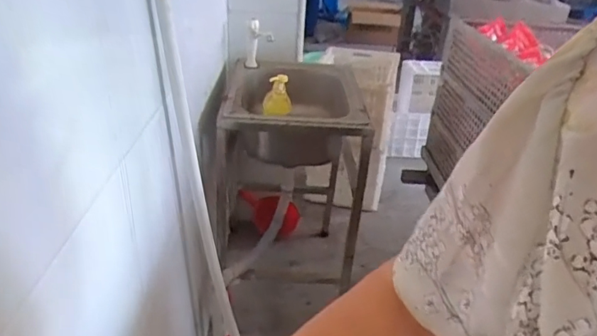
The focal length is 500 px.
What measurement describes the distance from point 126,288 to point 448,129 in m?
1.026

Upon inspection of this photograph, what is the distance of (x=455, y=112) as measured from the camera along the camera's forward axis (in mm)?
1485

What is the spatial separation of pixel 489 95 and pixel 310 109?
62.2 centimetres

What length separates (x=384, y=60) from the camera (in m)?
2.229

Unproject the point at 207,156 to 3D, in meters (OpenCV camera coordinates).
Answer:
(-0.283, -0.036, 1.536)

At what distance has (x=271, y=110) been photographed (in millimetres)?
1366

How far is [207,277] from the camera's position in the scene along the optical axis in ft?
4.722

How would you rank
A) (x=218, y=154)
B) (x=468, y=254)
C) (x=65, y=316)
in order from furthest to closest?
(x=218, y=154) → (x=65, y=316) → (x=468, y=254)

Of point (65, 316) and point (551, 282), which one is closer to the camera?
point (551, 282)

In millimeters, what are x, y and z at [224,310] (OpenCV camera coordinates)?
(-201, 387, 1355)

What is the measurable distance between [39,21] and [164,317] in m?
0.824

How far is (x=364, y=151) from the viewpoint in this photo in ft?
4.132

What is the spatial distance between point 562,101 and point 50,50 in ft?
4.085

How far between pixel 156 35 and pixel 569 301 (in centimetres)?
108.3

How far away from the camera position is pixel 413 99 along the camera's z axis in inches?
99.61

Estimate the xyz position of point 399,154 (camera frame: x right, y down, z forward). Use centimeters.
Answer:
(51.8, -7.1, 255.8)

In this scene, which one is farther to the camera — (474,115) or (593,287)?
(474,115)

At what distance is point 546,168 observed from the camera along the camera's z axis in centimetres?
23.0

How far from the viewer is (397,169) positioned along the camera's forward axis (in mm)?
2527

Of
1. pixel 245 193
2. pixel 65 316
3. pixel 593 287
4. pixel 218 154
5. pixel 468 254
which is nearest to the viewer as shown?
pixel 593 287

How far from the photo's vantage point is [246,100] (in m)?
1.352

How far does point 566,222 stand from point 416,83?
2.379 metres
